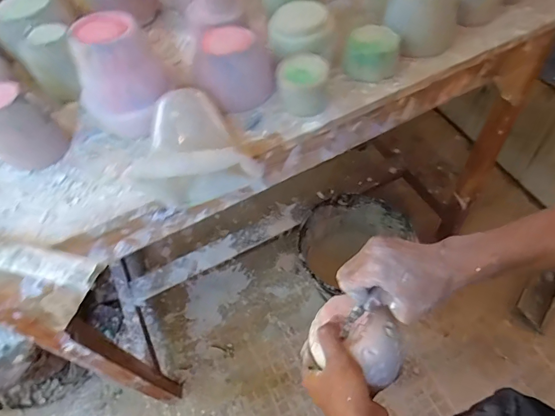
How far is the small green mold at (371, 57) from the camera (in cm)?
54.2
